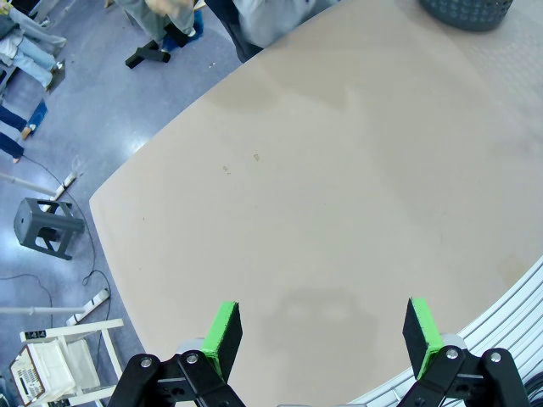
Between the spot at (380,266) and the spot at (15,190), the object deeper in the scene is the spot at (15,190).
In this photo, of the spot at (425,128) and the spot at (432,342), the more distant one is the spot at (425,128).
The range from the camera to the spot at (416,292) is 379 millimeters.
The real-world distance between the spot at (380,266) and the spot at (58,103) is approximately 2965 millimeters.
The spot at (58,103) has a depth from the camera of 2226 millimeters.
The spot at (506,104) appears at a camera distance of 375 millimeters.
